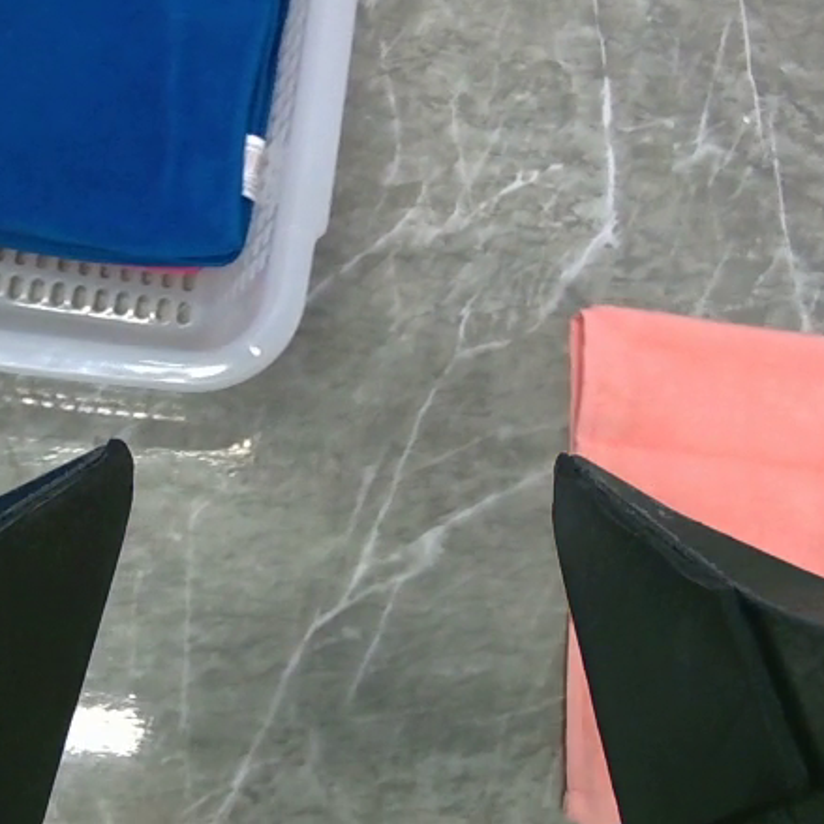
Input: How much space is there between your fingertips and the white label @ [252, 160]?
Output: Estimated at 18.7 centimeters.
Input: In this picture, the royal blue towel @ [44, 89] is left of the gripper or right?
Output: The answer is left.
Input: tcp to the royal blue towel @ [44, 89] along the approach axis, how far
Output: It's 20.0 centimeters.
